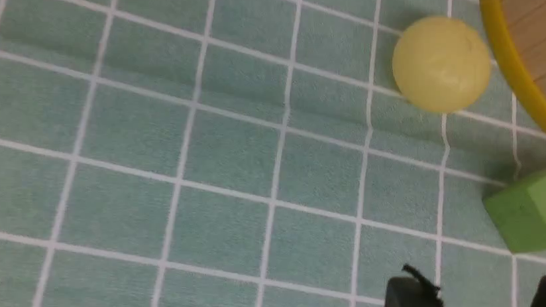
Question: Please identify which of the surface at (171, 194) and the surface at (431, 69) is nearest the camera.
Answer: surface at (171, 194)

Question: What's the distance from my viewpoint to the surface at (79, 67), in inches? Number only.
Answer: 11.0

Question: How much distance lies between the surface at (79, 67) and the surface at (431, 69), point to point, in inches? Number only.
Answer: 7.0

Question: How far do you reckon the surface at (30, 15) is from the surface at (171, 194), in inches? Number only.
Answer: 4.2

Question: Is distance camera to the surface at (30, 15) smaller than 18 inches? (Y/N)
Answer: Y

